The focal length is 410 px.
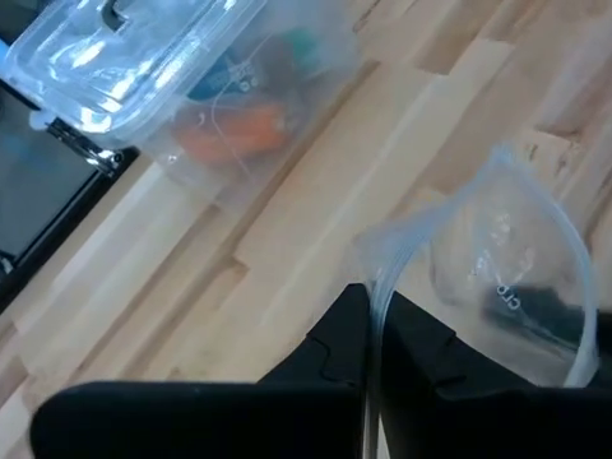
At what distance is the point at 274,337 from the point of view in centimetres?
32.1

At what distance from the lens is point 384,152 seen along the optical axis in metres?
0.365

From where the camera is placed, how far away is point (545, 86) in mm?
336

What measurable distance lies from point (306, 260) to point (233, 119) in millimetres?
133

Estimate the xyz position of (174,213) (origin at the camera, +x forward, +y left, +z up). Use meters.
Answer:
(0.420, 0.133, 0.016)

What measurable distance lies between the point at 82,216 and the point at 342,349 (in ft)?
1.557

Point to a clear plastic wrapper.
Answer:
(518, 287)

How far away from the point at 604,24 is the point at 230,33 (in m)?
0.314

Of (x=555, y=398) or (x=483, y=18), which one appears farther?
(x=483, y=18)

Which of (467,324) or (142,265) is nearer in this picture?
(467,324)

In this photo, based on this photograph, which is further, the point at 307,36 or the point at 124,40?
the point at 307,36

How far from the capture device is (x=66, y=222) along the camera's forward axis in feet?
1.500

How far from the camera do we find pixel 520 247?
0.922ft

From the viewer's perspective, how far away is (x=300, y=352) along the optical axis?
68mm

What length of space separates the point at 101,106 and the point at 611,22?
0.411m

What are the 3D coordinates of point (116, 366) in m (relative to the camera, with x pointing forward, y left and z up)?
(0.359, 0.164, -0.119)

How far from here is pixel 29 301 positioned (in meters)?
0.432

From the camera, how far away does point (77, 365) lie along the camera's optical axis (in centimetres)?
37.4
